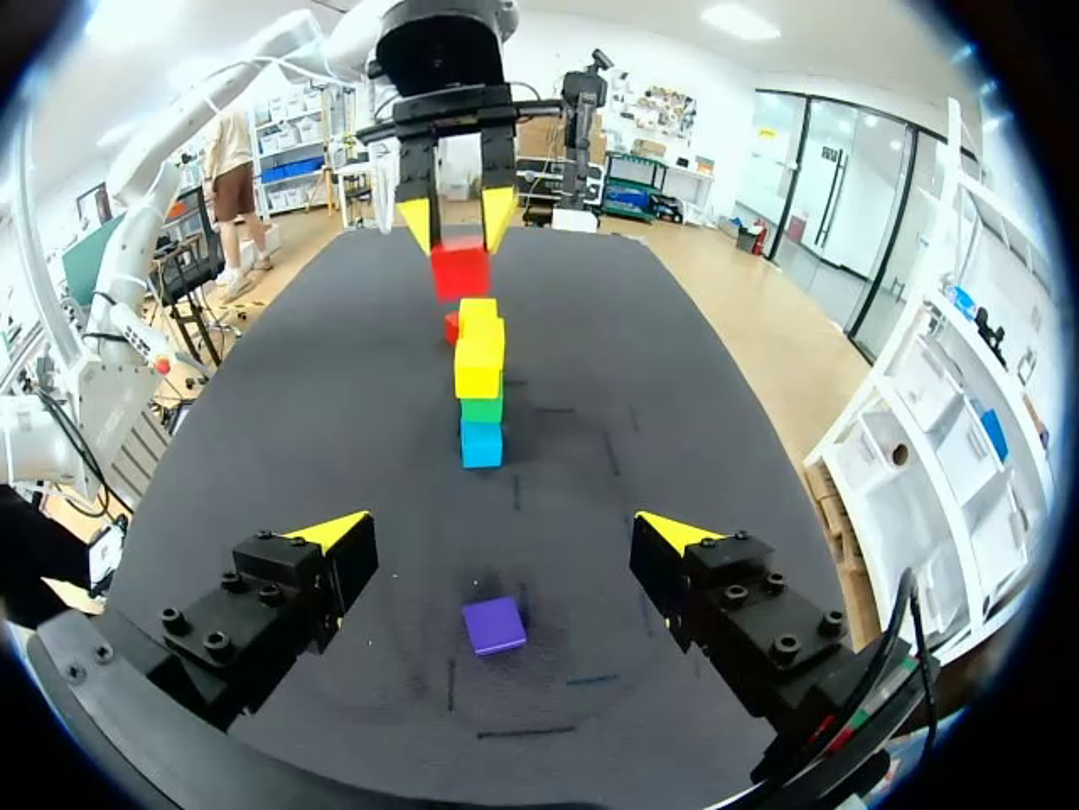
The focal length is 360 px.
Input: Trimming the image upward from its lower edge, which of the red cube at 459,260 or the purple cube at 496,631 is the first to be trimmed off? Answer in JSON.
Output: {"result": "the purple cube"}
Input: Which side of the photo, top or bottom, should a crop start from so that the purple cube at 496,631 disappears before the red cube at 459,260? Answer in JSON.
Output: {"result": "bottom"}
